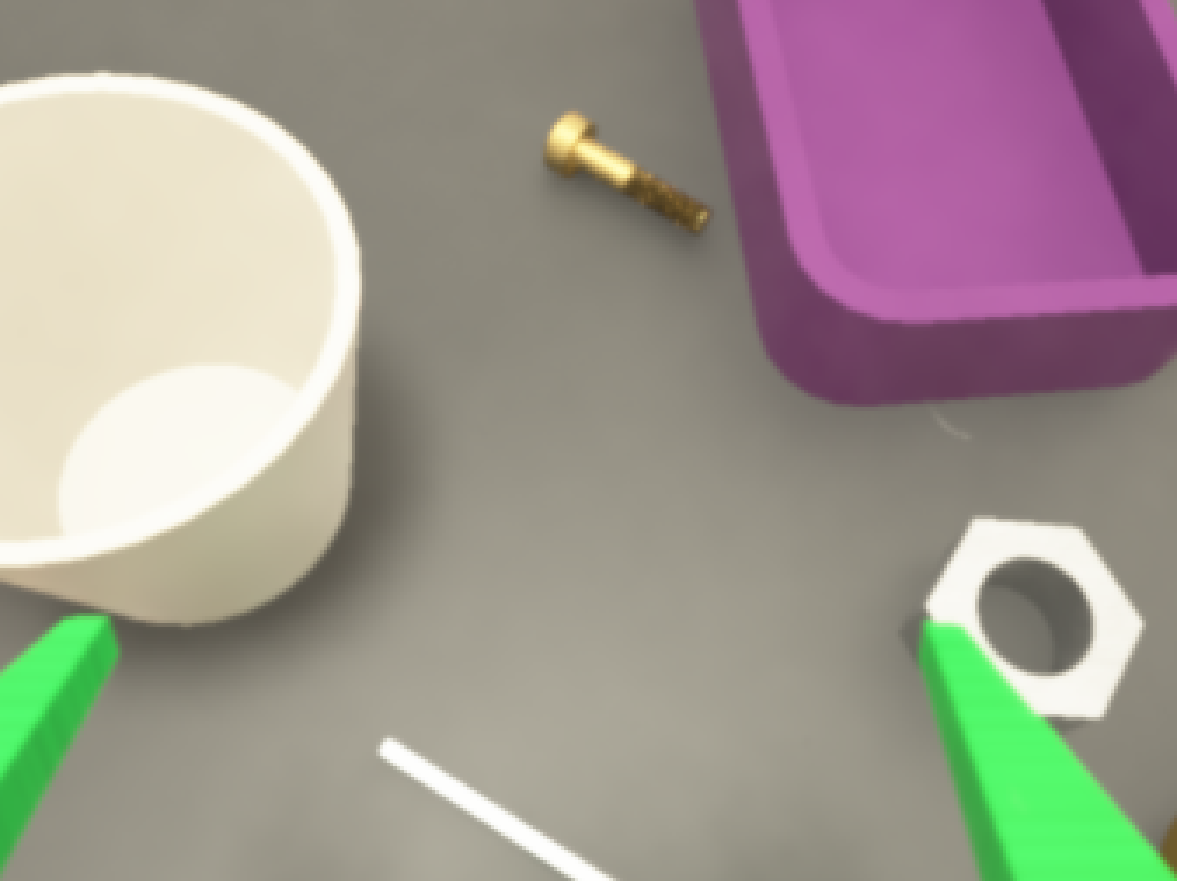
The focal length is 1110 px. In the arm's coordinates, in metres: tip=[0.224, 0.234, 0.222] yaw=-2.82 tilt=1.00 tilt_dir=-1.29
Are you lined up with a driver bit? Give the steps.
Driver bit: at (503, 823)
Where the gripper would land if lowered straight down: (535, 803)
Gap right in the picture ≈ -0.006 m
Gap up in the picture ≈ -0.004 m
Picture right, in the arm's axes = (cos(yaw), sin(yaw)) = (cos(-2.82), sin(-2.82)) = (-0.949, -0.316)
Picture up, in the arm's axes = (-sin(yaw), cos(yaw)) = (0.316, -0.949)
Move = gap right × picture right + gap up × picture up = -0.006 × (-0.949, -0.316) + (-0.004) × (0.316, -0.949) = (0.004, 0.006) m
New position = tip + move = (0.224, 0.234) + (0.004, 0.006) = (0.228, 0.240) m
Distance to move = √(0.004² + 0.006²) = 0.007 m
Lined up (within 0.02 m)? 0.007 < 0.02, so yes
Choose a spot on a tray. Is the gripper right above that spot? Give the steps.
Tray: at (955, 106)
Where the gripper would land if lowered straight down: (535, 803)
Gap right in the picture ≈ 0.104 m
Gap up in the picture ≈ 0.179 m
Picture right, in the arm's axes = (cos(yaw), sin(yaw)) = (cos(-2.82), sin(-2.82)) = (-0.949, -0.316)
Picture up, in the arm's axes = (-sin(yaw), cos(yaw)) = (0.316, -0.949)
Move = gap right × picture right + gap up × picture up = 0.104 × (-0.949, -0.316) + 0.179 × (0.316, -0.949) = (-0.042, -0.203) m
New position = tip + move = (0.224, 0.234) + (-0.042, -0.203) = (0.182, 0.031) m
Distance to move = √((-0.042)² + (-0.203)²) = 0.207 m
Lined up (within 0.02 m)? 0.207 ≥ 0.02, so no
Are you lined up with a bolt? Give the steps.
Bolt: at (618, 175)
Where the gripper would land if lowered straight down: (535, 803)
Gap right in the picture ≈ 0.012 m
Gap up in the picture ≈ 0.143 m
Picture right, in the arm's axes = (cos(yaw), sin(yaw)) = (cos(-2.82), sin(-2.82)) = (-0.949, -0.316)
Picture up, in the arm's axes = (-sin(yaw), cos(yaw)) = (0.316, -0.949)
Move = gap right × picture right + gap up × picture up = 0.012 × (-0.949, -0.316) + 0.143 × (0.316, -0.949) = (0.034, -0.139) m
New position = tip + move = (0.224, 0.234) + (0.034, -0.139) = (0.258, 0.095) m
Distance to move = √(0.034² + (-0.139)²) = 0.143 m
Lined up (within 0.02 m)? 0.143 ≥ 0.02, so no
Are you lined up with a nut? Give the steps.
Nut: at (1056, 593)
Where the gripper would land if lowered straight down: (535, 803)
Gap right in the picture ≈ 0.106 m
Gap up in the picture ≈ 0.040 m
Picture right, in the arm's axes = (cos(yaw), sin(yaw)) = (cos(-2.82), sin(-2.82)) = (-0.949, -0.316)
Picture up, in the arm's axes = (-sin(yaw), cos(yaw)) = (0.316, -0.949)
Move = gap right × picture right + gap up × picture up = 0.106 × (-0.949, -0.316) + 0.040 × (0.316, -0.949) = (-0.088, -0.071) m
New position = tip + move = (0.224, 0.234) + (-0.088, -0.071) = (0.136, 0.163) m
Distance to move = √((-0.088)² + (-0.071)²) = 0.113 m
Lined up (within 0.02 m)? 0.113 ≥ 0.02, so no
